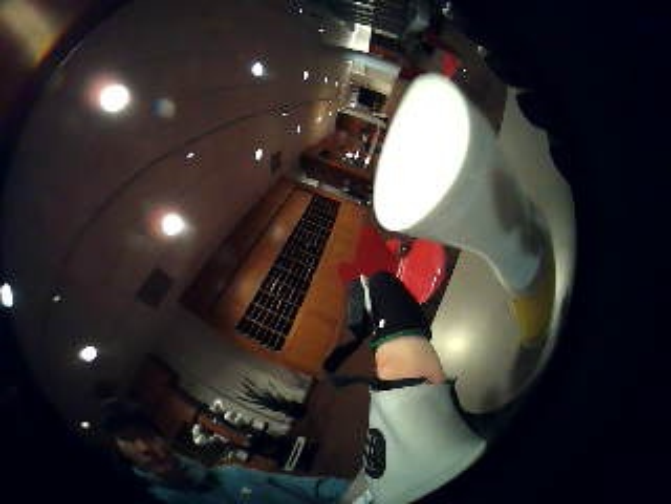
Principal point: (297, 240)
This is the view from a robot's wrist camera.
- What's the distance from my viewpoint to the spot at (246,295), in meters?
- 2.94 meters.
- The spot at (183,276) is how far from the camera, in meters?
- 2.72 meters.
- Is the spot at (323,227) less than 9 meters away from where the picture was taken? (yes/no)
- Yes.
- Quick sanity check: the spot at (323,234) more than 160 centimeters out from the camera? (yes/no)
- Yes.
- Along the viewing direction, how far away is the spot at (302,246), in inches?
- 142 inches.
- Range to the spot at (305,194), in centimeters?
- 457 centimeters.
